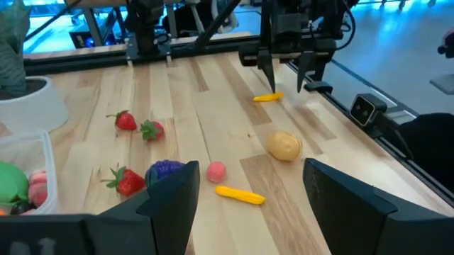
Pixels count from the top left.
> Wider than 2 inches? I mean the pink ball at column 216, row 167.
No
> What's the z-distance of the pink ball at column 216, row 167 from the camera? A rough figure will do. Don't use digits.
Thirteen inches
